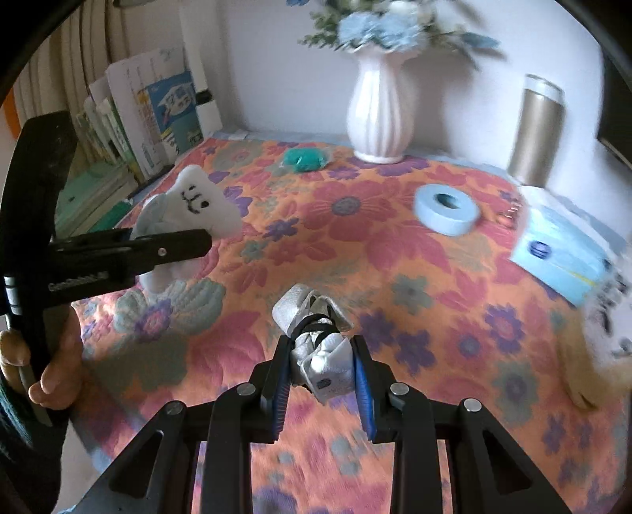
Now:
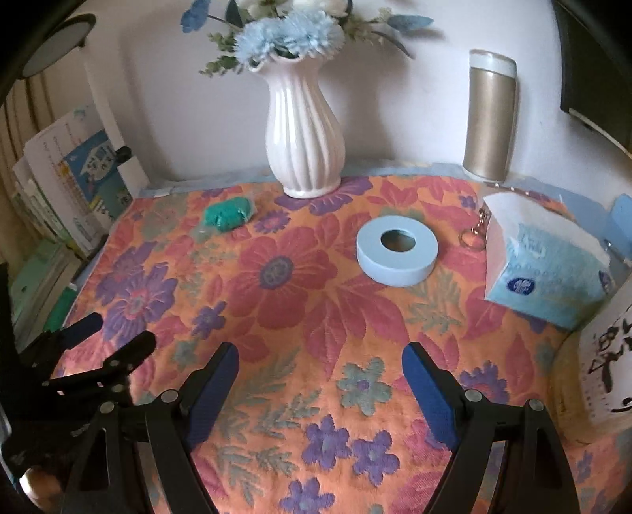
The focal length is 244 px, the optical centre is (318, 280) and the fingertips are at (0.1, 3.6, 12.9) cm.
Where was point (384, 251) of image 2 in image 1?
[437, 204]
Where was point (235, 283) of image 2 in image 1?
[309, 207]
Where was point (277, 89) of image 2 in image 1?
[367, 71]
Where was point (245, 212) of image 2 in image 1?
[322, 160]
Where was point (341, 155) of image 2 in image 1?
[409, 137]
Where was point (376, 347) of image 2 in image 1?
[423, 268]
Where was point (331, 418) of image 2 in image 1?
[382, 311]
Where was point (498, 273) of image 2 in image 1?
[522, 237]
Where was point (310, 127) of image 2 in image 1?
[390, 108]
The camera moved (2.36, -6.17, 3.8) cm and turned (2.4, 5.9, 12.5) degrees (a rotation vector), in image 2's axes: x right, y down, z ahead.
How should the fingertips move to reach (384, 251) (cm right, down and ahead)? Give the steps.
Match in image 1: (437, 204)
Lens distortion: too large to triangulate
Depth: about 18.1 cm
Right of the camera = (x - centre x) * depth / focal length = (384 - 318) * 18.1 / 244 = 4.9 cm
Down from the camera = (y - centre y) * depth / focal length = (251 - 280) * 18.1 / 244 = -2.2 cm
Offset = (right, down, depth) - fingertips = (4.9, -2.2, 18.1) - (0.1, 3.6, 12.9) = (4.8, -5.8, 5.2) cm
Would the fingertips close on that exact spot? no
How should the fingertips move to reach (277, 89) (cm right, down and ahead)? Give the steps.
Match in image 1: (367, 71)
Lens distortion: too large to triangulate
Depth: about 19.1 cm
Right of the camera: about -4.3 cm
Down from the camera: about -19.7 cm
Offset = (right, down, depth) - fingertips = (-4.3, -19.7, 19.1) - (0.1, 3.6, 12.9) = (-4.4, -23.3, 6.2) cm
Would the fingertips close on that exact spot? no
